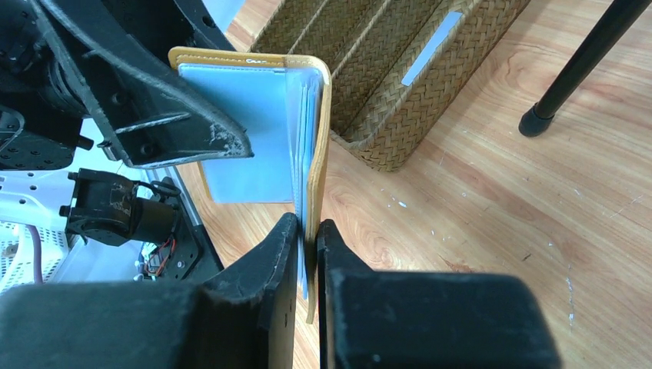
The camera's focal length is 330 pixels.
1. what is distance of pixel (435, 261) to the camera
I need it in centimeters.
I'd estimate 26.9 centimeters.
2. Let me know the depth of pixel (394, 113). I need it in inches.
Maybe 10.3 inches.
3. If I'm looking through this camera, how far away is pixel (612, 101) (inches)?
It's 9.0 inches away.
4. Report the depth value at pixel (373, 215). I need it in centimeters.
31.7 centimeters.
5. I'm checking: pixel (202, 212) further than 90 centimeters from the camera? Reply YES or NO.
NO
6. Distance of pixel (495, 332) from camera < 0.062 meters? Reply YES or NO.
YES
